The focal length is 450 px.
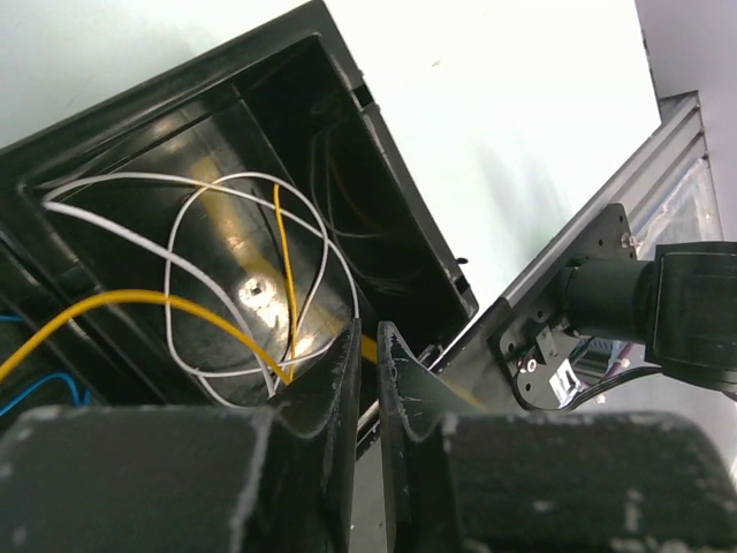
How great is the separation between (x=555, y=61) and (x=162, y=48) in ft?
0.986

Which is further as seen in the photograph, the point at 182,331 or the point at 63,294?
the point at 182,331

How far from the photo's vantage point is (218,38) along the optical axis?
0.209 m

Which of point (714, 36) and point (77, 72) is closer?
point (77, 72)

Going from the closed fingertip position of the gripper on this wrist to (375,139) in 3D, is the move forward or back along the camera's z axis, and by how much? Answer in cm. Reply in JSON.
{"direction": "forward", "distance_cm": 2.2}

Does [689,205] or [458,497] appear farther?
[689,205]

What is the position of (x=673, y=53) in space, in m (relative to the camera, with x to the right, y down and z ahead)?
(0.327, -0.247, 0.485)

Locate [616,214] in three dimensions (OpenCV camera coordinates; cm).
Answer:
(22.1, -5.9, 40.5)

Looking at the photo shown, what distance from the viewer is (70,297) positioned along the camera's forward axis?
0.115 meters

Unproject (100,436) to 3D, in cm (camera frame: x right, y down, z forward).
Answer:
(-2.1, 1.2, 3.4)

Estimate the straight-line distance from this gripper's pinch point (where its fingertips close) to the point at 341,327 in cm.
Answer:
10.6

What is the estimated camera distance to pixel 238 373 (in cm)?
21.7

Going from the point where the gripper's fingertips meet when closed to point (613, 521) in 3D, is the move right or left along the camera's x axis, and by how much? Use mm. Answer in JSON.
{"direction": "right", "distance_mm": 18}

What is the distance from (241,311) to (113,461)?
0.192m

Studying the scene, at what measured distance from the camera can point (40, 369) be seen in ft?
0.569

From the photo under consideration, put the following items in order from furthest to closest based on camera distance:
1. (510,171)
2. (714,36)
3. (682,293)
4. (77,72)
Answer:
(714,36), (510,171), (682,293), (77,72)

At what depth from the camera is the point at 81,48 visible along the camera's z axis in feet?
0.586

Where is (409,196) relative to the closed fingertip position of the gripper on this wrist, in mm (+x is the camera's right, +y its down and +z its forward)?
(17, -51, 32)

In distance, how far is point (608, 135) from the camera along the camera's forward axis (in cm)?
41.4

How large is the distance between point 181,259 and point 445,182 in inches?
6.95

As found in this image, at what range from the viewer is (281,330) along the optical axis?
0.761 feet

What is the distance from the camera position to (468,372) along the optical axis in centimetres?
31.6

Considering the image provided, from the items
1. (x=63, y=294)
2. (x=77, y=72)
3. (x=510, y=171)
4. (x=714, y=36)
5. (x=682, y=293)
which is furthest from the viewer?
(x=714, y=36)

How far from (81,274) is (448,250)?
0.135m

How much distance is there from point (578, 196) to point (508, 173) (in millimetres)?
97

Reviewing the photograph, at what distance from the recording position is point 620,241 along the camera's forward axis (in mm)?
408

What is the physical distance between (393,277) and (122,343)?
134 mm
